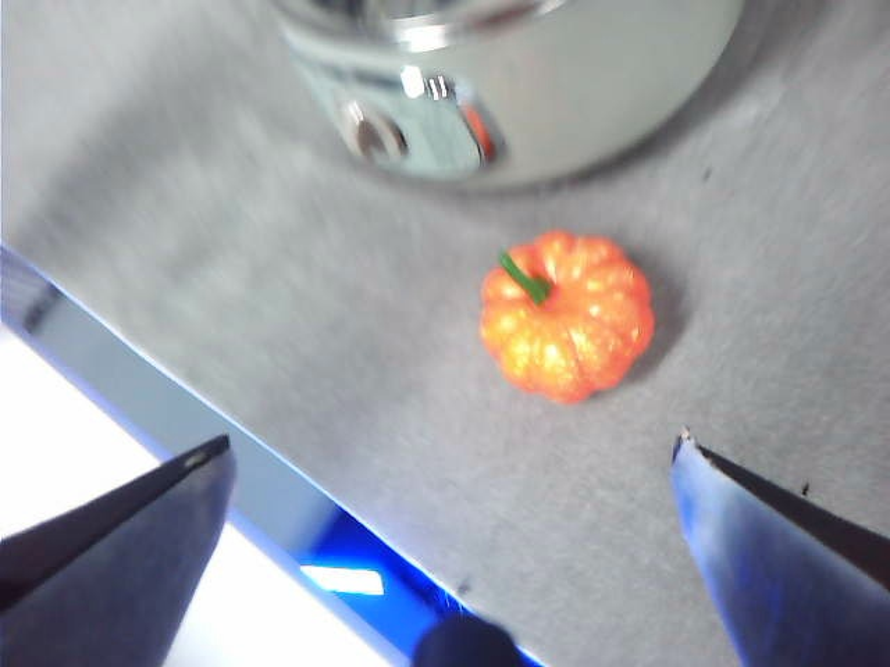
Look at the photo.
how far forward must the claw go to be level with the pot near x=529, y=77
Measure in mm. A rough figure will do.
Close to 170 mm.
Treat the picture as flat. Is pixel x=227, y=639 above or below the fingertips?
In the picture, pixel x=227, y=639 is below the fingertips.
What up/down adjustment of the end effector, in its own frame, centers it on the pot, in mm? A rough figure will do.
Offset is 77 mm up.
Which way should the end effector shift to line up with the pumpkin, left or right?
The pumpkin? right.
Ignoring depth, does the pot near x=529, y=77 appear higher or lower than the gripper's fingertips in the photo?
The pot near x=529, y=77 is higher in the photo.
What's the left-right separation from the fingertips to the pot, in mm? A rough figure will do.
About 31 mm to the right.
